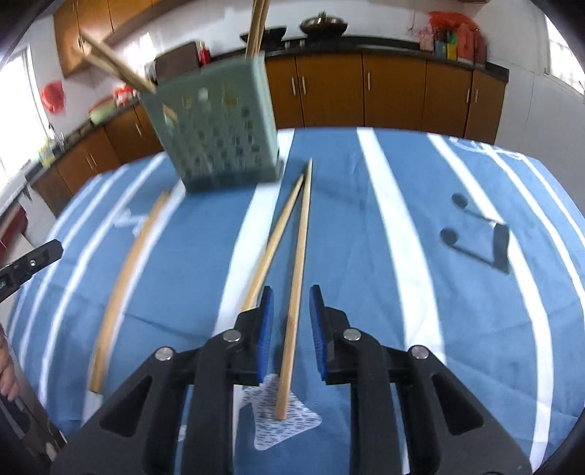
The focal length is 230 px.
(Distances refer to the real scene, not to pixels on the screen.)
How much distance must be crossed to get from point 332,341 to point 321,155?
253 millimetres

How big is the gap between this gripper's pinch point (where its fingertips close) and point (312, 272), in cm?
4.2

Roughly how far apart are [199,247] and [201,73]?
0.16 m

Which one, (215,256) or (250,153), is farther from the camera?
(250,153)

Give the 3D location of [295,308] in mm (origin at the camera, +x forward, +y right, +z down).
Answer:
(145, 3, 47)

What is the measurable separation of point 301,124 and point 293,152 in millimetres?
1126

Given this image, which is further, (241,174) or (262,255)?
(241,174)

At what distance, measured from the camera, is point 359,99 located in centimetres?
110.2

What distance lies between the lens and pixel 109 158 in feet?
4.15

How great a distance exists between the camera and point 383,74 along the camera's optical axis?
37.82 inches

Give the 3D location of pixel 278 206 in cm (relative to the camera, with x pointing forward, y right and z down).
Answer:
(22.1, -1.3, -3.1)

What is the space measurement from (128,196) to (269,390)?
1.180ft

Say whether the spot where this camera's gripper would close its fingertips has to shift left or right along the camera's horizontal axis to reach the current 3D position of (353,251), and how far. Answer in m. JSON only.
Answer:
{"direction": "right", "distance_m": 0.048}

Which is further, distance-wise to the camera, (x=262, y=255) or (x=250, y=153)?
(x=250, y=153)

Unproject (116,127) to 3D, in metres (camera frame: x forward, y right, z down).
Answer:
(1.162, -1.328, -0.841)

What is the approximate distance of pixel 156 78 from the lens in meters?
1.30

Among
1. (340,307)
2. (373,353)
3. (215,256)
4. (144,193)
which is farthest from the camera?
(144,193)

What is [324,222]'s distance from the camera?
199mm

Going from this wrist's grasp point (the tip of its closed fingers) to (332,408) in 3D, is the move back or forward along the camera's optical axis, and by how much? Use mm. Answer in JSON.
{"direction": "back", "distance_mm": 28}

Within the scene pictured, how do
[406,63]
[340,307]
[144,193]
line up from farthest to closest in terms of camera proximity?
[406,63]
[144,193]
[340,307]

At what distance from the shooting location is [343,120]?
1.22 m

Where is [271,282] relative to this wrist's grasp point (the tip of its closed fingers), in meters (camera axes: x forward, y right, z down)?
(0.036, -0.016, -0.004)

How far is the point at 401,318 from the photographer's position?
0.13 meters

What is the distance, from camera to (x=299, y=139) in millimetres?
322

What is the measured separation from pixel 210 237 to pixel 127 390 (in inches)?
6.76

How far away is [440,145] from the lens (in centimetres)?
28.4

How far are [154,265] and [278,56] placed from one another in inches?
49.72
